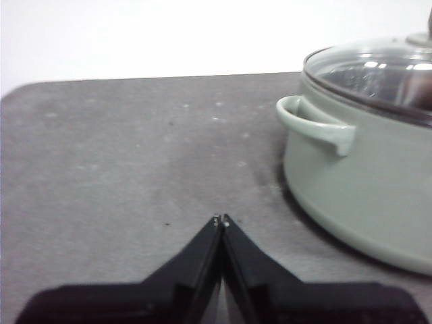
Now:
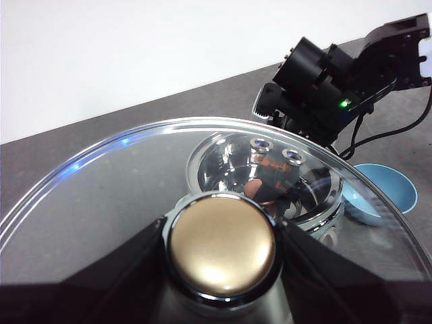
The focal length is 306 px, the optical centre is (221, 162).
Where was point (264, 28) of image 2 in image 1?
[405, 16]
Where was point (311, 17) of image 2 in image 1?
out of view
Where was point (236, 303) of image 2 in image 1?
moved
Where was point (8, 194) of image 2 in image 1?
[69, 109]
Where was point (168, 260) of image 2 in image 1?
on the gripper
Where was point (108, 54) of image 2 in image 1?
out of view
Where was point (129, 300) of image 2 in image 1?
on the gripper
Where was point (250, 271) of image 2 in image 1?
out of view
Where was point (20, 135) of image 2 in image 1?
[105, 69]
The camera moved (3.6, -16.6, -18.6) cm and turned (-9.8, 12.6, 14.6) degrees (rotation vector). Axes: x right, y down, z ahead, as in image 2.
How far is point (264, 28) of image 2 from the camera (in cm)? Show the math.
Match in image 1: (405, 16)
Lens distortion: small
Corrected for the turn = (405, 16) rotated by (9.8, -12.6, -14.6) degrees = (290, -73)
Parallax in y = -73 - 28 = -101 px
Pixels from centre = -73 - 162 = -235 px
Depth = (focal length · move down - pixels from centre · move ahead) / parallax = (306 · (-16.6) - (-235) · (-18.6)) / (-101) = (-5079.6 - 4371) / (-101) = -9450.6 / (-101) = 93.6 cm
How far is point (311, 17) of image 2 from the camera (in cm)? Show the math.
Match in image 1: out of view, so can't triangulate
Depth by eye ≈ 100.1 cm
